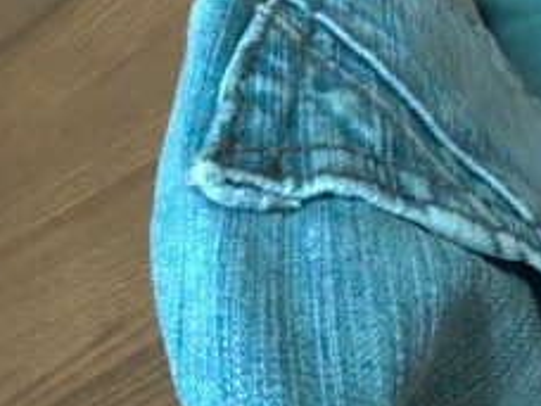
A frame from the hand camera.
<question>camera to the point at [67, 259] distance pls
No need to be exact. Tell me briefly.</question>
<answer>I'd say 0.55 metres.</answer>
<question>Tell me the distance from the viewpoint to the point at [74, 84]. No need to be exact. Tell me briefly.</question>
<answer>0.58 metres from the camera.</answer>
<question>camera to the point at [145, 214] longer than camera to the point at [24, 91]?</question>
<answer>no</answer>
